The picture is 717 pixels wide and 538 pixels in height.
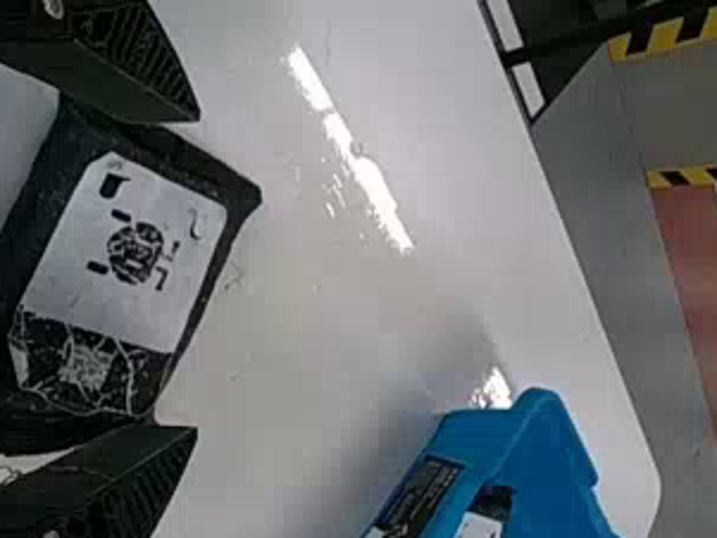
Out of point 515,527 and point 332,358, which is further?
point 515,527

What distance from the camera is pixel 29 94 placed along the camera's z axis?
0.204 metres

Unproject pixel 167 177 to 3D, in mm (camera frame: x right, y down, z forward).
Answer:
(-76, -37, 211)

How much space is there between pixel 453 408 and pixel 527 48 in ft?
4.579

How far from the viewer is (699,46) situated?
1825mm

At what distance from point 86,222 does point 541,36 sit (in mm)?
1885

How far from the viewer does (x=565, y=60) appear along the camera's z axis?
183.3 cm

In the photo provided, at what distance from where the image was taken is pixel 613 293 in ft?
7.128

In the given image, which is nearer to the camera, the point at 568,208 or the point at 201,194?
the point at 201,194

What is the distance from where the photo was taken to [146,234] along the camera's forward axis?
0.672ft

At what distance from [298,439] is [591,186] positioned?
6.574ft

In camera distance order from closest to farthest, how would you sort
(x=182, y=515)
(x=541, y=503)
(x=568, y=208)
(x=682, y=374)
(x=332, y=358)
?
(x=182, y=515)
(x=332, y=358)
(x=541, y=503)
(x=568, y=208)
(x=682, y=374)

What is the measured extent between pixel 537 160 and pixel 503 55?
50.15 inches

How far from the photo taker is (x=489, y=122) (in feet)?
1.243

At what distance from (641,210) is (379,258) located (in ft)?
7.784

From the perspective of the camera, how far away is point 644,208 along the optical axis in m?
2.317

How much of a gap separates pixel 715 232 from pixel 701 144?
4.134 feet

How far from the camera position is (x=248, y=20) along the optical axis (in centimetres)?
25.9

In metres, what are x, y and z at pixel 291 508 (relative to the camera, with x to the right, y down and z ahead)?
(-0.037, 0.134, 0.287)

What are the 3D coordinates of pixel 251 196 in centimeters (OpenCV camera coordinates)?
(-5.0, -3.4, 24.9)

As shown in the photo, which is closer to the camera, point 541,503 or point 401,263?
point 401,263

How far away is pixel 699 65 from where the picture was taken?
1864 mm

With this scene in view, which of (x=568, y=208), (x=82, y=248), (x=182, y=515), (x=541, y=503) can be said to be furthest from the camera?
(x=568, y=208)
